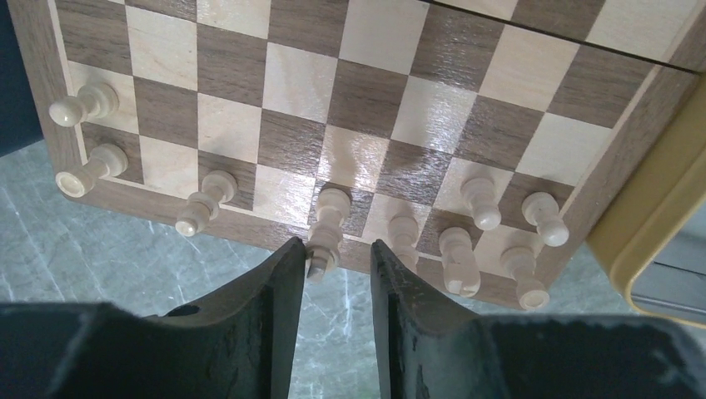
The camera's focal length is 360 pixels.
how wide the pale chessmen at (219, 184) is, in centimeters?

Around 1.5 centimeters across.

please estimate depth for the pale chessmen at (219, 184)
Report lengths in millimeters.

Maybe 181 millimeters.

